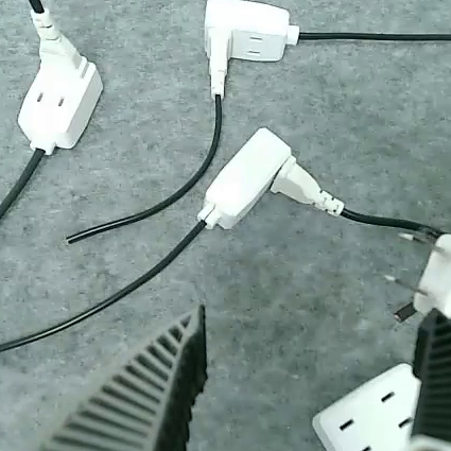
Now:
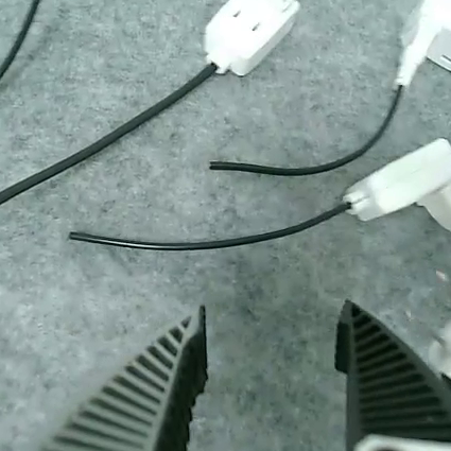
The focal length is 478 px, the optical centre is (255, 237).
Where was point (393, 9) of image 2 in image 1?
[191, 29]
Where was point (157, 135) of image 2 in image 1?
[11, 234]
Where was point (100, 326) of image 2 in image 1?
[15, 430]
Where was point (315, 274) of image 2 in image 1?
[202, 296]
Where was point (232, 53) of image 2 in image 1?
[51, 133]
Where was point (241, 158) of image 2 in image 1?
[97, 221]
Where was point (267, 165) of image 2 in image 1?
[123, 216]
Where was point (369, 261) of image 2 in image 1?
[247, 262]
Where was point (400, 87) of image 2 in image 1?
[217, 96]
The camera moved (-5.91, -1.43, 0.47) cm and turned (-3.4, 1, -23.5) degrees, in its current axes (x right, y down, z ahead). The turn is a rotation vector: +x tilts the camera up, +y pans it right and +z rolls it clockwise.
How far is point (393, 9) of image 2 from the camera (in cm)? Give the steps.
Match in image 1: (191, 29)
Lens distortion: small
With the camera's turn undone = (191, 29) rotated by (3.4, -1, 23.5) degrees = (278, -16)
Parallax in x = 278 - 393 = -115 px
Pixels from centre = 278 - 255 = 23 px
Depth = (focal length · move right - pixels from centre · move ahead) / parallax = (478 · (-5.91) - 23 · 0.47) / (-115) = (-2824.98 - 10.81) / (-115) = -2835.79 / (-115) = 24.7 cm
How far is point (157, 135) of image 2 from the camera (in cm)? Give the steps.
Match in image 1: (11, 234)
Lens distortion: small
With the camera's turn undone = (11, 234) rotated by (3.4, -1, 23.5) degrees = (26, 106)
Parallax in x = 26 - 157 = -131 px
Pixels from centre = 26 - 255 = -229 px
Depth = (focal length · move right - pixels from centre · move ahead) / parallax = (478 · (-5.91) - (-229) · 0.47) / (-131) = (-2824.98 - (-107.63)) / (-131) = -2717.35 / (-131) = 20.7 cm
